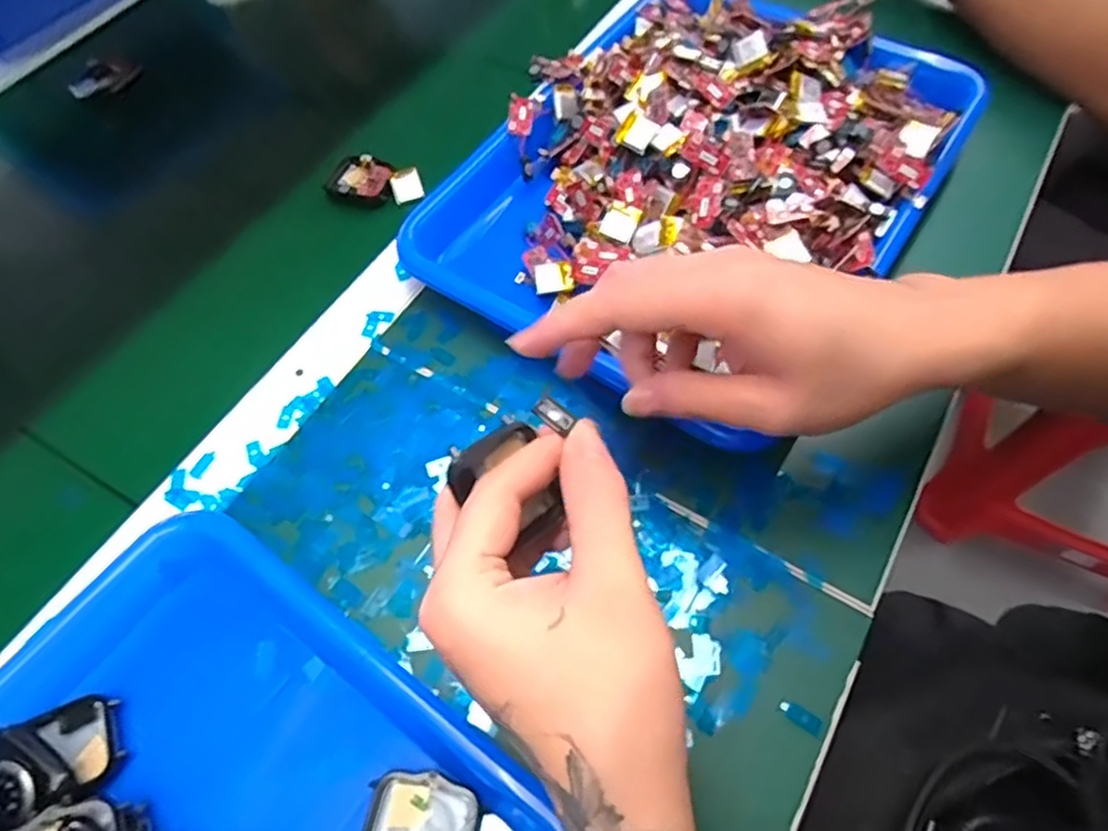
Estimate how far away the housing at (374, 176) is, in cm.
45.4
